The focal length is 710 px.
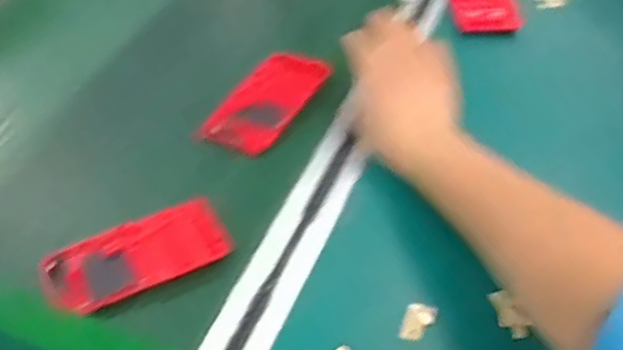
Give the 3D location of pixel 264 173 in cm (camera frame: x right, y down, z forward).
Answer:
(-3.8, -0.1, 56.5)

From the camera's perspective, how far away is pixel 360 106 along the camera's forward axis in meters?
0.573

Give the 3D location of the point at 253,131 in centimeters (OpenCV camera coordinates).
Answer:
(-4.8, -3.6, 58.7)

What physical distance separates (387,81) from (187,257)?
0.210m

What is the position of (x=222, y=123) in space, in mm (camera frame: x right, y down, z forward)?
(-75, -43, 596)

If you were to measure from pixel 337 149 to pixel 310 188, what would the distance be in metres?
0.045

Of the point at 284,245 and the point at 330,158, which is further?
the point at 330,158

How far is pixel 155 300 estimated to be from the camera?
480 millimetres

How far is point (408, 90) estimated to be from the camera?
1.822ft

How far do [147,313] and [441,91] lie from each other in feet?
0.905

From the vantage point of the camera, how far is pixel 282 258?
1.625 feet

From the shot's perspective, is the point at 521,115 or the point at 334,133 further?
the point at 521,115

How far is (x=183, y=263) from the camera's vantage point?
1.591ft

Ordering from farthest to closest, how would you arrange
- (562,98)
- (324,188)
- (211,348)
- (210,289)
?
(562,98), (324,188), (210,289), (211,348)

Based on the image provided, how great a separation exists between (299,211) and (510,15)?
1.080 ft

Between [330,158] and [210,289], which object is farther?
[330,158]

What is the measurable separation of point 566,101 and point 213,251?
45.9cm

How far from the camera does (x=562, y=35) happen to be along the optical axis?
72.4 centimetres

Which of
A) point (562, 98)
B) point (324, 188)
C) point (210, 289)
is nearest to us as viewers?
point (210, 289)

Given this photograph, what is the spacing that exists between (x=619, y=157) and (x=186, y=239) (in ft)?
1.718

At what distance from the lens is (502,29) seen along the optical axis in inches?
27.86

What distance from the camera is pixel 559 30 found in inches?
28.47

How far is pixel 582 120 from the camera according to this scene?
776 millimetres
